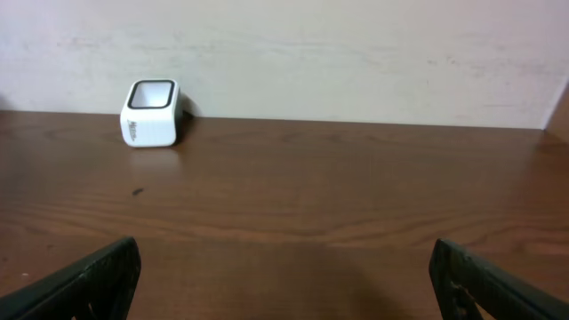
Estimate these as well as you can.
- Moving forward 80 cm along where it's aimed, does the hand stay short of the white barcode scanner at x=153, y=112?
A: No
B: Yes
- A
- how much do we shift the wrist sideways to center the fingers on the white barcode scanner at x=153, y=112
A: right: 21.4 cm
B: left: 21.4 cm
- B
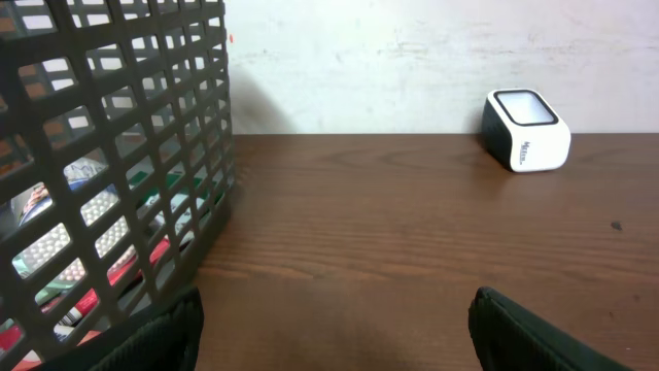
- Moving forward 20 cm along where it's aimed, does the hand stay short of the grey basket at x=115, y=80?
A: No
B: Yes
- A
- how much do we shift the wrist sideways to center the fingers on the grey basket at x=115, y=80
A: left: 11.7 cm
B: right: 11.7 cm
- A
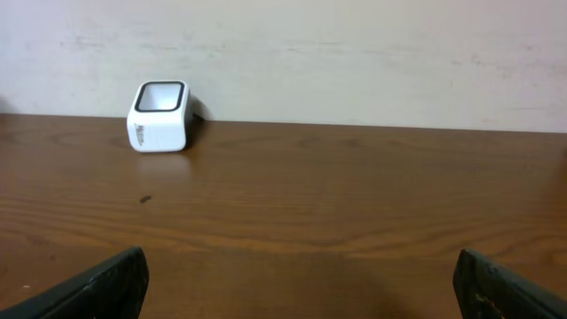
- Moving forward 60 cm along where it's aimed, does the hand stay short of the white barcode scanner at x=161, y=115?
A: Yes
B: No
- B
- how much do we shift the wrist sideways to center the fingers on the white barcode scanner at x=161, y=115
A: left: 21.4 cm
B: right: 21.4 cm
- A
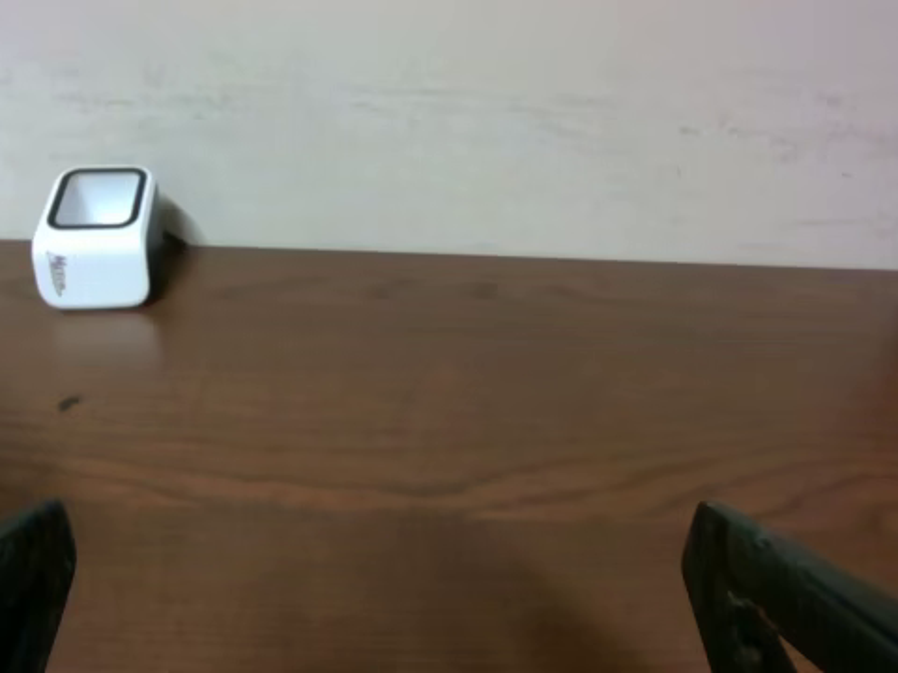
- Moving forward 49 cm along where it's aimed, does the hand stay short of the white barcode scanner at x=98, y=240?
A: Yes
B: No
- B
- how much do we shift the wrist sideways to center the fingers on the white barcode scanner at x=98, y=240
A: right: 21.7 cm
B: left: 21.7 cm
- B
